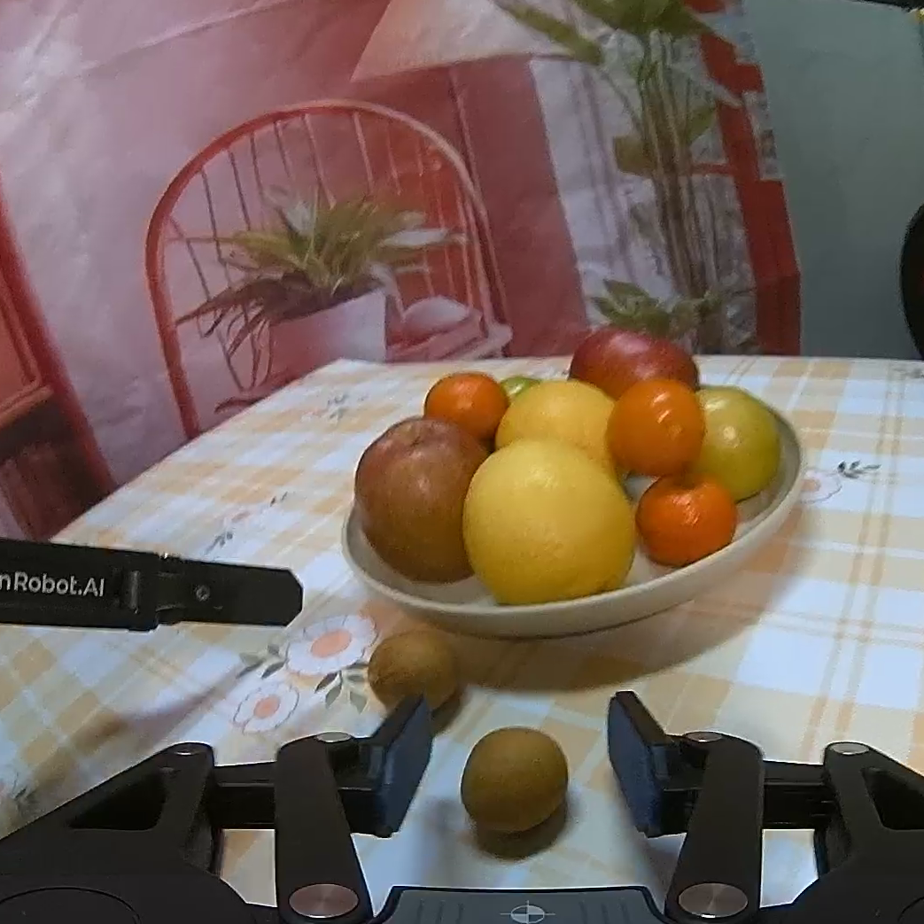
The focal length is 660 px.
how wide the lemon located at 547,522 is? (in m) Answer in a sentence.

To grasp the lemon located at 547,522, the gripper must open about 0.055 m.

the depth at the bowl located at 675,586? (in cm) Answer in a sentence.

The depth of the bowl located at 675,586 is 19.6 cm.

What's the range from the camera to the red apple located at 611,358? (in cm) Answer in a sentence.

Along the camera's viewing axis, the red apple located at 611,358 is 28.9 cm out.

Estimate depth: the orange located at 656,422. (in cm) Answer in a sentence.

The orange located at 656,422 lies at roughly 22.2 cm from the camera.

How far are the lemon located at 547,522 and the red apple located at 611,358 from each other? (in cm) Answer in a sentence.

The 3D distance between the lemon located at 547,522 and the red apple located at 611,358 comes to 12.3 cm.

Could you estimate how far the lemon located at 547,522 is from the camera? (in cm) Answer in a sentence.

The lemon located at 547,522 sits 20.1 cm from the camera.

